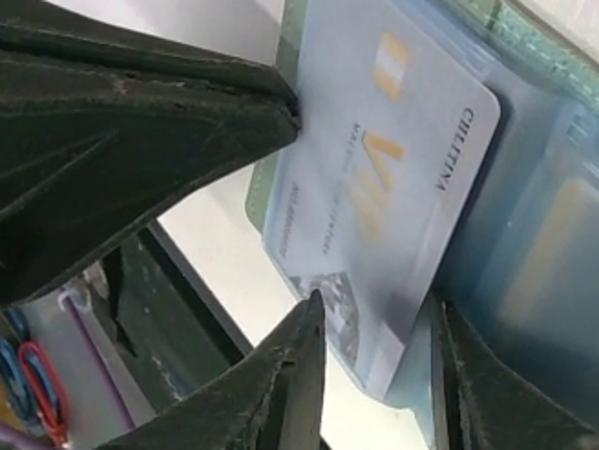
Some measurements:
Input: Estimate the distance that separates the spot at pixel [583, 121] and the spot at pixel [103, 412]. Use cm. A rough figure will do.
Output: 53 centimeters
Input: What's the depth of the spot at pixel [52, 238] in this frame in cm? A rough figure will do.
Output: 18 centimeters
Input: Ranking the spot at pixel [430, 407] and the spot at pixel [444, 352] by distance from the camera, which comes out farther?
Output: The spot at pixel [430, 407]
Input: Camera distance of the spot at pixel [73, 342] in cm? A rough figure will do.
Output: 58 centimeters
